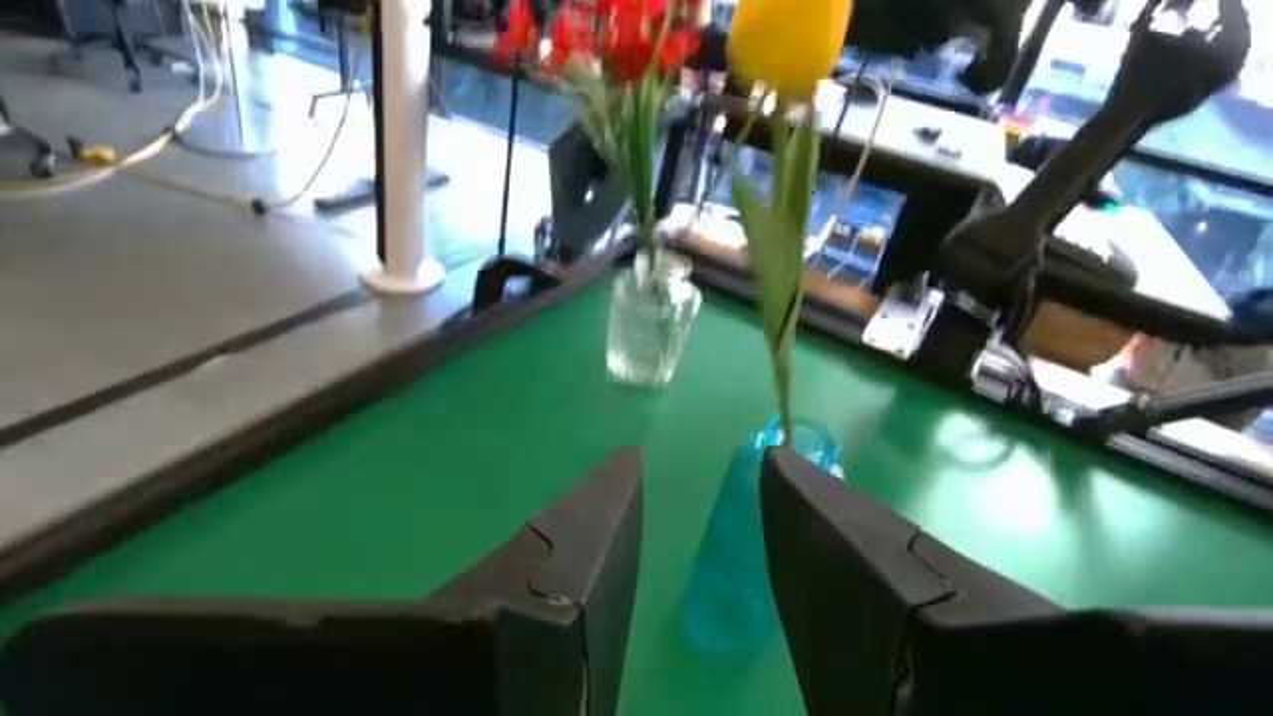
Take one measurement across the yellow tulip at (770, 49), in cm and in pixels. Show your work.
Actual size ≈ 3.1 cm
Edge pixels: (728, 49), (840, 49)
Size in the image = 840 - 728 = 112 px
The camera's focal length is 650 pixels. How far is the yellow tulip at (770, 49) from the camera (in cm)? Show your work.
Depth = focal length · actual size / size in the image = 650 · 3.1 / 112 = 18.0 cm
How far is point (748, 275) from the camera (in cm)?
76.8
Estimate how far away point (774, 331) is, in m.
0.24
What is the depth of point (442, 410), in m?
0.48
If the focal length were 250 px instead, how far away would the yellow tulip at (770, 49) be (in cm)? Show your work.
Depth = focal length · actual size / size in the image = 250 · 3.1 / 112 = 6.9 cm
